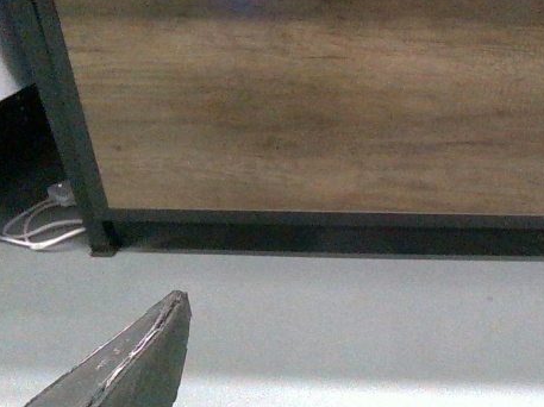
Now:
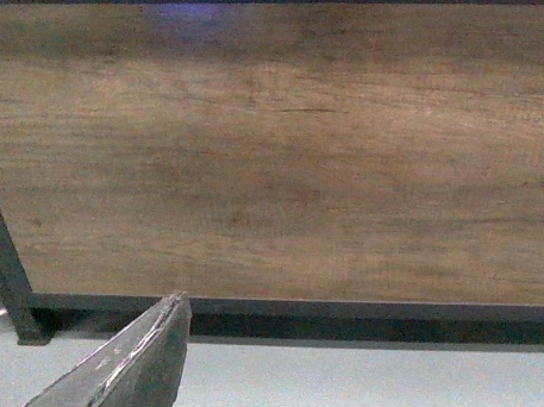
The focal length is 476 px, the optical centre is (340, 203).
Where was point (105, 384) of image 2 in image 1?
on the gripper
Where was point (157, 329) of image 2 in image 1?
on the gripper
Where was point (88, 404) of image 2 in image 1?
on the gripper
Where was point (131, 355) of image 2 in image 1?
on the gripper
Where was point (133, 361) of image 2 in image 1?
on the gripper
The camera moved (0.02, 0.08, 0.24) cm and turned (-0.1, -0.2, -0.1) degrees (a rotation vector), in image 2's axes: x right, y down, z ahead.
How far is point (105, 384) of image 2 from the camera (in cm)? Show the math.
Match in image 1: it moves with the camera, so can't triangulate
Estimated depth ~ 7.1 cm
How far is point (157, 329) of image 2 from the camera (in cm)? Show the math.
Match in image 1: it moves with the camera, so can't triangulate
Estimated depth ~ 8.4 cm
